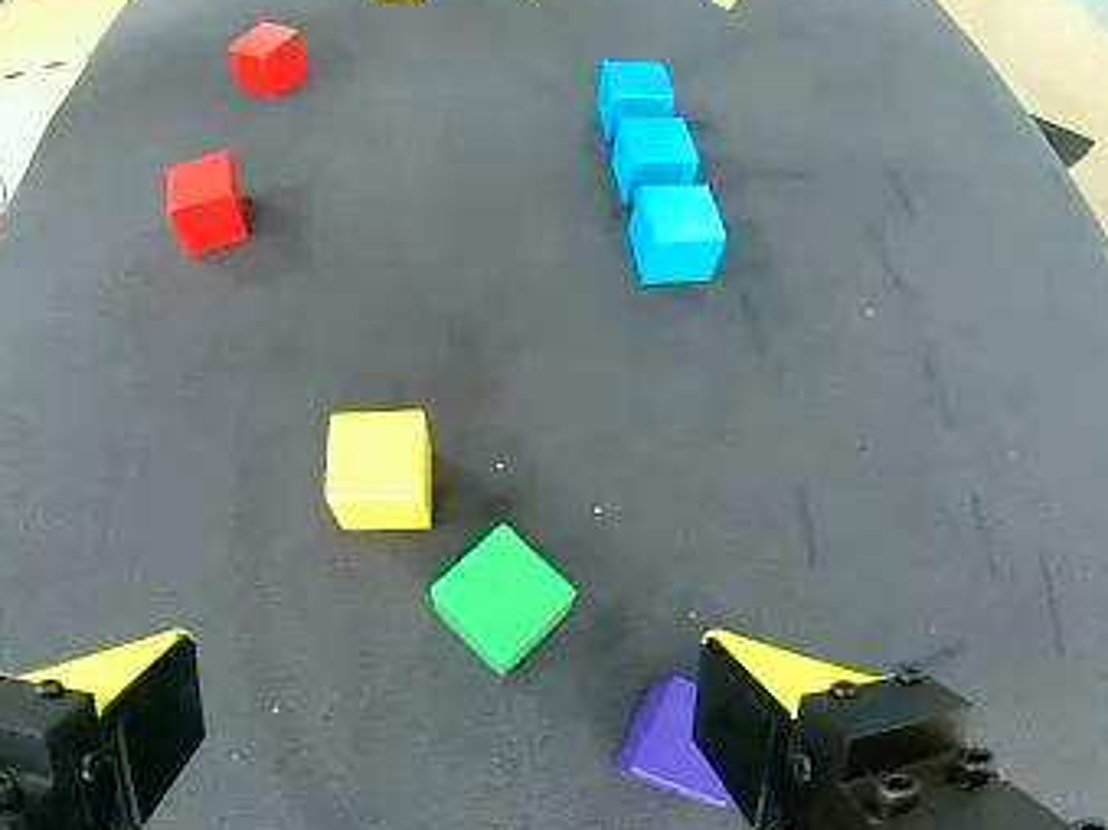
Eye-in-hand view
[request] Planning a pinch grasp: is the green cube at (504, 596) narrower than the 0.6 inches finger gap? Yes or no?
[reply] no
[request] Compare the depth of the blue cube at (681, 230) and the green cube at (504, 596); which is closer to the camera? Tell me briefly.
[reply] The green cube sits closer.
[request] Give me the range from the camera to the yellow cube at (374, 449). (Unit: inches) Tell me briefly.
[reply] About 8.3 inches from the camera.
